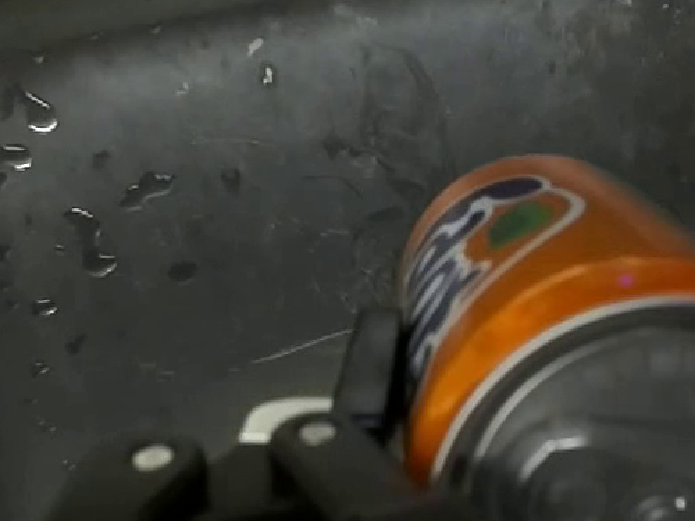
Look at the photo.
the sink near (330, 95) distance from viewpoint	42.6 cm.
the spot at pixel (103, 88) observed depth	43.0 cm.
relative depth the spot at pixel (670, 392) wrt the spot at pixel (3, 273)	-32.7 cm.
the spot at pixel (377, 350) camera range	15.2 cm.
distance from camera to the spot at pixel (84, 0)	41.4 cm.
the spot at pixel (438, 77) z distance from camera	41.9 cm.
